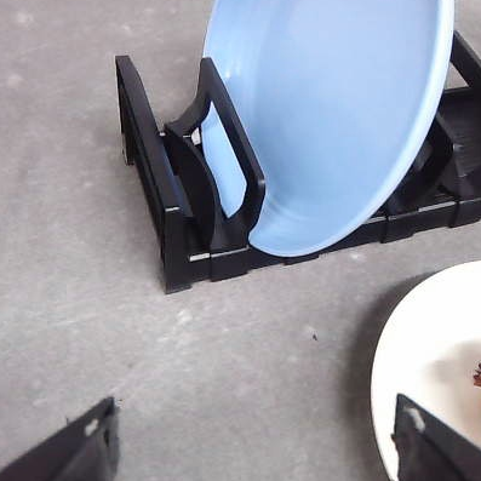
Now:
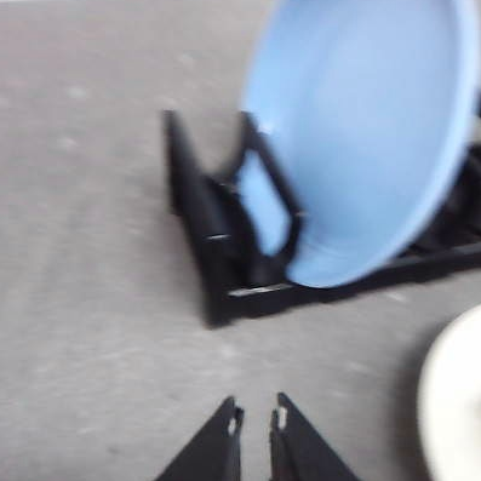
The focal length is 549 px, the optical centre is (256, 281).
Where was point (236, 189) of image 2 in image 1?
[198, 142]
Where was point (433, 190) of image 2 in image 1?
[393, 170]
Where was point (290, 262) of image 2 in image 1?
[251, 229]
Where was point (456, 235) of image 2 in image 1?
[421, 197]
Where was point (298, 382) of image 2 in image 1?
[255, 347]
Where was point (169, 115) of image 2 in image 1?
[120, 62]
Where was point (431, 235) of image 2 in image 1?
[396, 195]
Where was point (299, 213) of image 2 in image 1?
[260, 181]
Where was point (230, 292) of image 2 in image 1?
[189, 256]
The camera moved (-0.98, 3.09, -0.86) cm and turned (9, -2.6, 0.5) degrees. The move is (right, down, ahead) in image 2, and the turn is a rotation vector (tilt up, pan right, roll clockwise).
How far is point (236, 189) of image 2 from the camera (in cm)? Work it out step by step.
Same point in image 1: (198, 142)
Lens distortion: small
Without the rotation = (198, 142) rotated by (-9, 2.6, -0.5) degrees = (224, 232)
Shift in y = 232 − 189 = 43 px
Pixels from centre = 232 − 281 = -49 px
Depth = (focal length × move down − pixels from centre × move ahead) / shift = (549 × 3.09 − (-49) × (-0.86)) / 43 = (1696.41 − 42.14) / 43 = 1654.27 / 43 = 38.5 cm
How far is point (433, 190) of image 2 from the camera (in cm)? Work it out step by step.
Same point in image 1: (393, 170)
Lens distortion: small
Without the rotation = (393, 170) rotated by (-9, 2.6, -0.5) degrees = (416, 256)
Shift in y = 256 − 190 = 66 px
Pixels from centre = 256 − 281 = -25 px
Depth = (focal length × move down − pixels from centre × move ahead) / shift = (549 × 3.09 − (-25) × (-0.86)) / 66 = (1696.41 − 21.5) / 66 = 1674.91 / 66 = 25.4 cm
